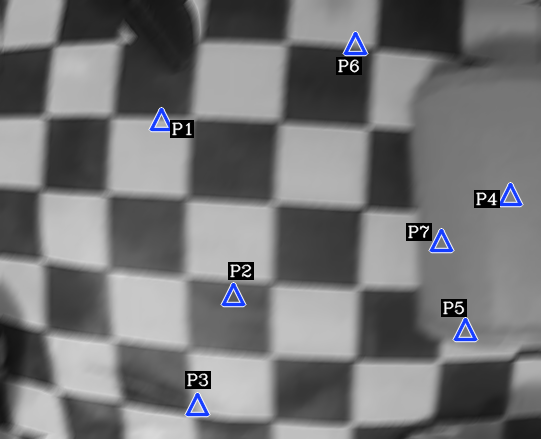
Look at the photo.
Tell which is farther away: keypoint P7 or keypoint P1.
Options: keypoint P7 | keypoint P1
keypoint P1
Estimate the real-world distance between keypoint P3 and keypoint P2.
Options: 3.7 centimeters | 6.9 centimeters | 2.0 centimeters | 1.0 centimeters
6.9 centimeters
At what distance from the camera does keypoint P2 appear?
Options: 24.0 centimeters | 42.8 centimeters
24.0 centimeters
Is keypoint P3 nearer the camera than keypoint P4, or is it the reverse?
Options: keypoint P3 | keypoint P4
keypoint P4
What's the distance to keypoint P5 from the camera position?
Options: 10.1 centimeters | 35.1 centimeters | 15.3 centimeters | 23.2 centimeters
15.3 centimeters
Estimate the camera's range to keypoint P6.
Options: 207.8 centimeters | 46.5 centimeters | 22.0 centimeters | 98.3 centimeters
22.0 centimeters
